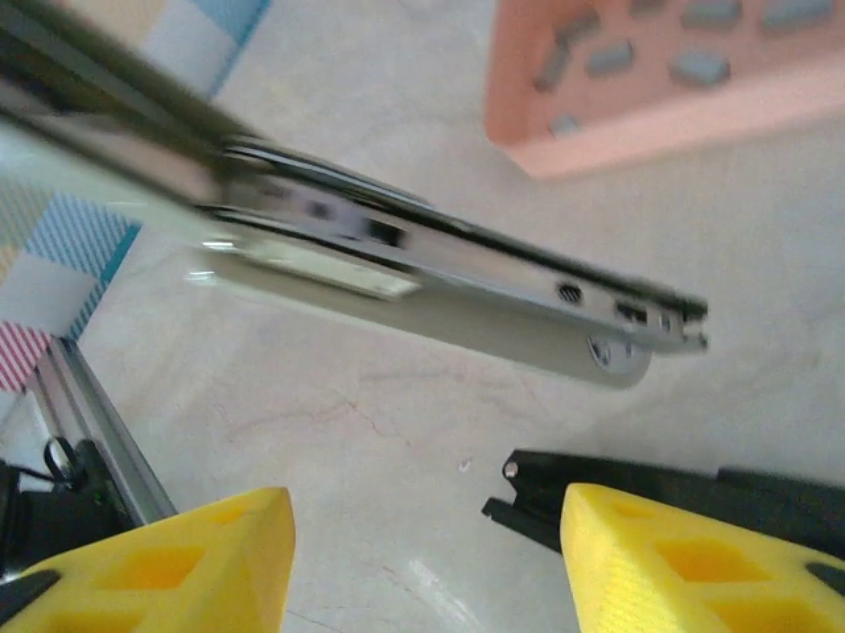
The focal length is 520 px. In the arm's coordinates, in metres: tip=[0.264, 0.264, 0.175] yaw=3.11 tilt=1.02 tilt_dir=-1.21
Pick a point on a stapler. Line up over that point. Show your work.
Stapler: at (435, 284)
Going straight down, the gripper lands at: (628, 540)
Offset right in the picture ≈ -0.003 m
Offset up in the picture ≈ 0.053 m
Picture right, in the arm's axes = (cos(yaw), sin(yaw)) = (cos(3.11), sin(3.11)) = (-1.000, 0.032)
Picture up, in the arm's axes = (-sin(yaw), cos(yaw)) = (-0.032, -1.000)
Move = offset right × picture right + offset up × picture up = -0.003 × (-1.000, 0.032) + 0.053 × (-0.032, -1.000) = (0.001, -0.053) m
New position = tip + move = (0.264, 0.264) + (0.001, -0.053) = (0.265, 0.211) m
Distance to move = √(0.001² + (-0.053)²) = 0.053 m
Lined up before the move (within 0.02 m)? 0.053 ≥ 0.02, so no
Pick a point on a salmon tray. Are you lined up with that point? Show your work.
Salmon tray: at (634, 129)
Going straight down, the gripper lands at: (628, 540)
Offset right in the picture ≈ 0.042 m
Offset up in the picture ≈ 0.176 m
Picture right, in the arm's axes = (cos(yaw), sin(yaw)) = (cos(3.11), sin(3.11)) = (-1.000, 0.032)
Picture up, in the arm's axes = (-sin(yaw), cos(yaw)) = (-0.032, -1.000)
Move = offset right × picture right + offset up × picture up = 0.042 × (-1.000, 0.032) + 0.176 × (-0.032, -1.000) = (-0.048, -0.175) m
New position = tip + move = (0.264, 0.264) + (-0.048, -0.175) = (0.216, 0.089) m
Distance to move = √((-0.048)² + (-0.175)²) = 0.181 m
Lined up (within 0.02 m)? 0.181 ≥ 0.02, so no
